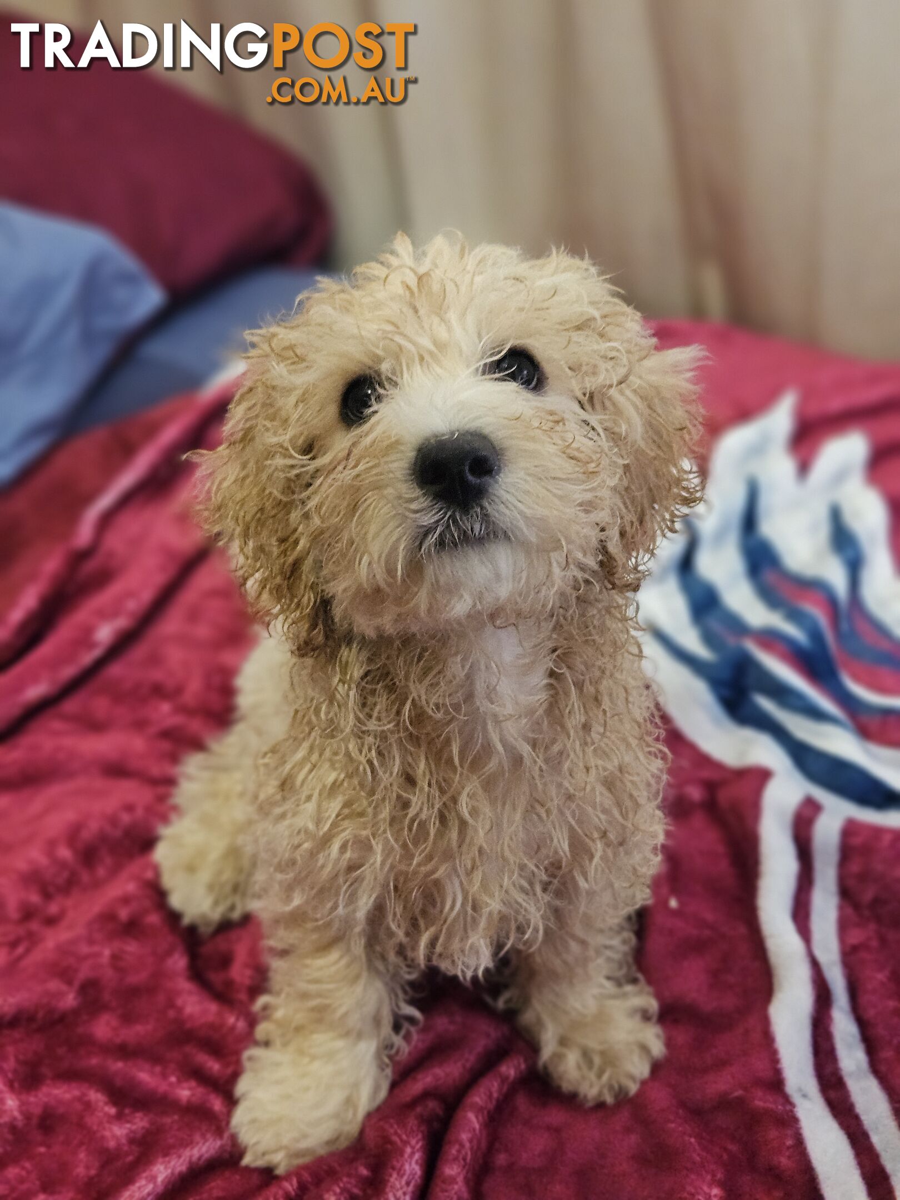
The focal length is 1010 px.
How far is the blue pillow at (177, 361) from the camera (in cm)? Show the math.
Endpoints: (68, 430), (315, 271)
Physical span: about 22.4 cm
Apparent span = sqrt((315 - 68)^2 + (430 - 271)^2) = 294 px
Distance = focal length * physical span / apparent span = 1010 * 22.4 / 294 = 77.0 cm
